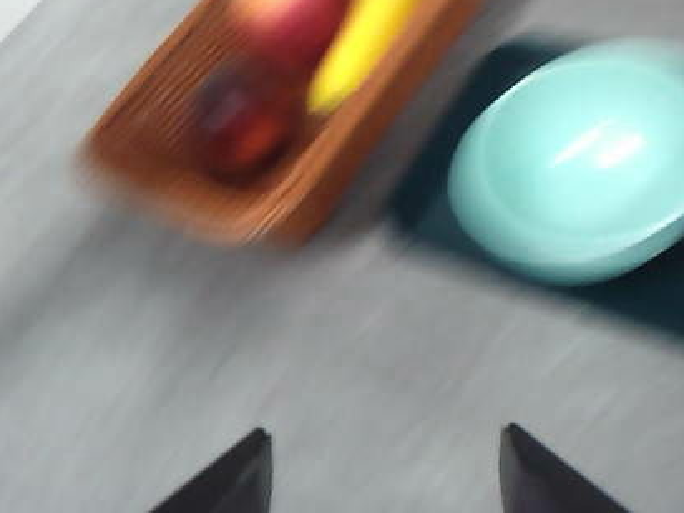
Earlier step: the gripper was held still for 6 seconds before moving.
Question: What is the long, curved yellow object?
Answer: It looks like a banana.

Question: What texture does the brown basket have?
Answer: Woven

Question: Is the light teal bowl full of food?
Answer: No, it's empty.

Question: camera to the spot at (241, 122) distance pls
Roughly is fine. Say it as you would aloud.
Answer: Forty-seven centimetres

Question: For this image, determine the depth of the surface at (7, 382). Roughly is fine. Say it as you would aloud.
Answer: Fifty centimetres

Question: the depth at the surface at (598, 171)? Roughly is fine. Say it as you would aloud.
Answer: Forty centimetres

Question: Which is closer to the camera if you compare the surface at (654, 304) and the surface at (351, 88)?
Answer: The surface at (654, 304)

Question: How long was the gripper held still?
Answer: The gripper was held still for 6 seconds.

